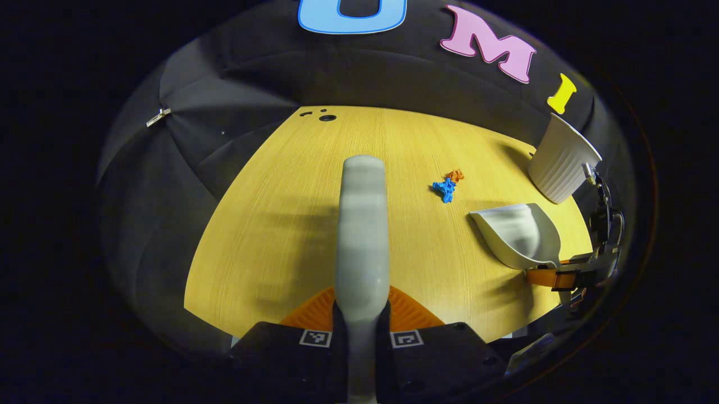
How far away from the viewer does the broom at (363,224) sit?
12.5 cm.
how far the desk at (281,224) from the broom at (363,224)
19.4 cm.
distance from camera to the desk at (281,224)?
26.9 cm.
